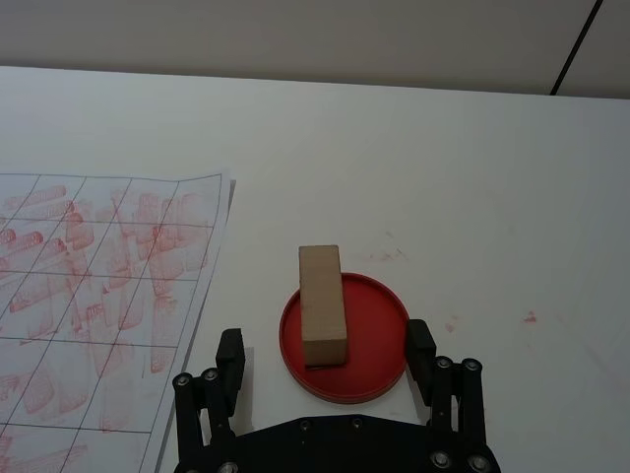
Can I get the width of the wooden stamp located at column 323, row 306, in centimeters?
1.9 centimeters

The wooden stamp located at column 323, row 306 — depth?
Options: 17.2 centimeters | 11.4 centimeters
17.2 centimeters

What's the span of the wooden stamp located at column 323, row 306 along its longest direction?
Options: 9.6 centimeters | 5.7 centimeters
5.7 centimeters

